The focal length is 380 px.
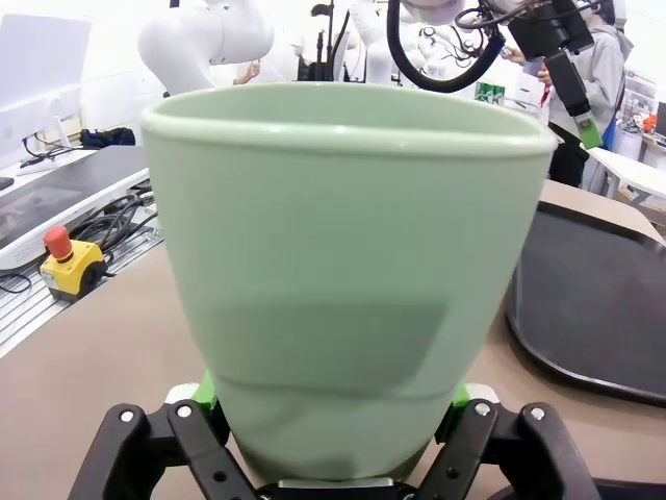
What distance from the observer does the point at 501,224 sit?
57mm

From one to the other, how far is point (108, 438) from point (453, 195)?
0.099 meters

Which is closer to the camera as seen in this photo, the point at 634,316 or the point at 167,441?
the point at 167,441

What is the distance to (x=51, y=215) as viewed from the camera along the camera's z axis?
57.5cm

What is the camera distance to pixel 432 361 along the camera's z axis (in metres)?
0.072

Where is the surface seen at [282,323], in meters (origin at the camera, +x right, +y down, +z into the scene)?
(-0.009, 0.011, 0.064)

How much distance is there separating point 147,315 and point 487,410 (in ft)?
0.804

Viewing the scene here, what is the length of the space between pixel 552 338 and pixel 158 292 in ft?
1.016

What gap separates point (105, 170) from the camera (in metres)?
0.794

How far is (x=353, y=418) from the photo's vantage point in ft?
0.257

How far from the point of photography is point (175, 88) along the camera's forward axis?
0.536 m

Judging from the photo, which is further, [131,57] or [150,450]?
[131,57]

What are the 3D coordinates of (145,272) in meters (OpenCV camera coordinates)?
(-0.167, 0.012, 0.304)

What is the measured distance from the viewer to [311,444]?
0.085 meters

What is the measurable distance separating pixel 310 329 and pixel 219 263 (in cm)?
1.9

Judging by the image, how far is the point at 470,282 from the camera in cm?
6.2

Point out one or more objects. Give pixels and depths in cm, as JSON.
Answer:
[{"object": "tumbler", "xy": [343, 271], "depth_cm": 5.6}, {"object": "yellow emergency-stop box", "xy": [68, 266], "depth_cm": 43.7}]

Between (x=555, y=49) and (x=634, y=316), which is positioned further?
(x=555, y=49)
